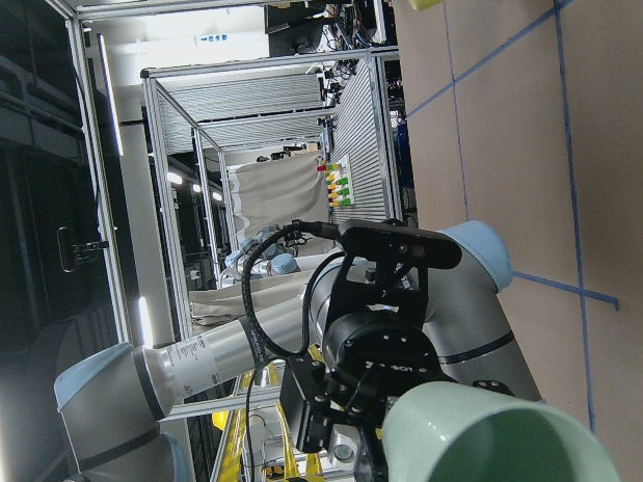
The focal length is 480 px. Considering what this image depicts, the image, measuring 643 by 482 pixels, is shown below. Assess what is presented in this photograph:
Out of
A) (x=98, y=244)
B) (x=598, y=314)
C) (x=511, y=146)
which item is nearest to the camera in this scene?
(x=598, y=314)

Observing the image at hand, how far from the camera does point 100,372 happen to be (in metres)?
0.636

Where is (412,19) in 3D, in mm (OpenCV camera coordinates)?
(240, -582, 1255)

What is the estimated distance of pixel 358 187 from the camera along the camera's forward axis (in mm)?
2704

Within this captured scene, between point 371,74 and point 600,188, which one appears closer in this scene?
point 600,188

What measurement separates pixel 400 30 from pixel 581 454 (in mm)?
1367

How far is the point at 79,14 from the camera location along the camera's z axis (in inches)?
52.87

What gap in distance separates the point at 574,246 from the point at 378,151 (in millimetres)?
1482

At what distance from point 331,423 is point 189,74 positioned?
1954 millimetres

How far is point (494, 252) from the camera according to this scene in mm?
411

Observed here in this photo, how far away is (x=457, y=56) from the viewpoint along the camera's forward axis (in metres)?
1.011

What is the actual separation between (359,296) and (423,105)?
105.0 centimetres

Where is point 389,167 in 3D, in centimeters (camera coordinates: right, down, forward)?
(29.7, -32.2, 210.9)

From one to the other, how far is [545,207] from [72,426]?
0.753 m

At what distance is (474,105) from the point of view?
0.965 metres

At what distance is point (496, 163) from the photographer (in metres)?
0.910

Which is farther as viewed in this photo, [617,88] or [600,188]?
[600,188]

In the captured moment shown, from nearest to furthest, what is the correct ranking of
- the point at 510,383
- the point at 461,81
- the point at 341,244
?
the point at 341,244, the point at 510,383, the point at 461,81

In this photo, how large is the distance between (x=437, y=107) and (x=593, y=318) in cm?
66.3

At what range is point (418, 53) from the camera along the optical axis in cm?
125.8

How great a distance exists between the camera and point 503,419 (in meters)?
0.223

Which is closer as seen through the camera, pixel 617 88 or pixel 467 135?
pixel 617 88

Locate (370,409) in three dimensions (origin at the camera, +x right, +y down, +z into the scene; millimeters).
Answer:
(29, 100, 286)
